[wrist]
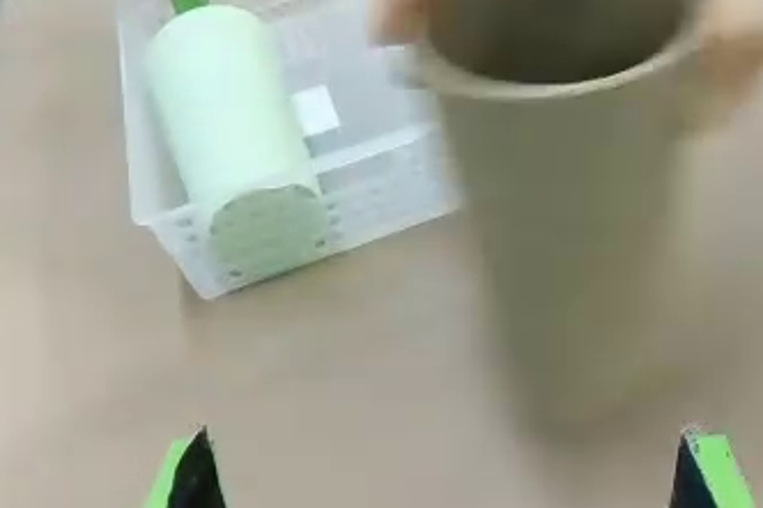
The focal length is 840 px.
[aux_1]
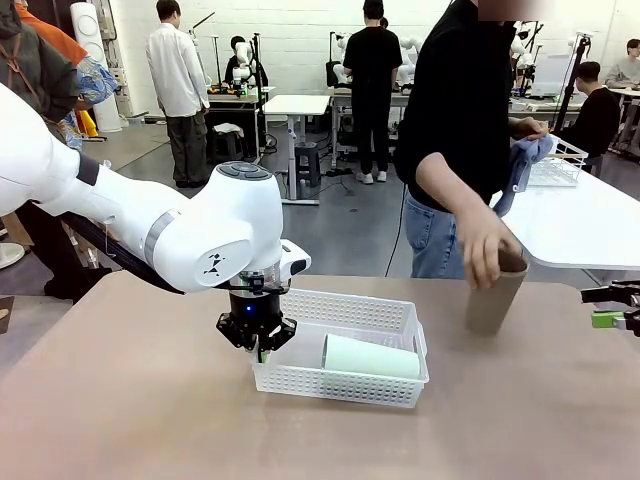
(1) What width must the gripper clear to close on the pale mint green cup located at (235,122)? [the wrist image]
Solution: 70 millimetres
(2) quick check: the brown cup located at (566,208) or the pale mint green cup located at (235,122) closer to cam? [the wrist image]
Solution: the brown cup
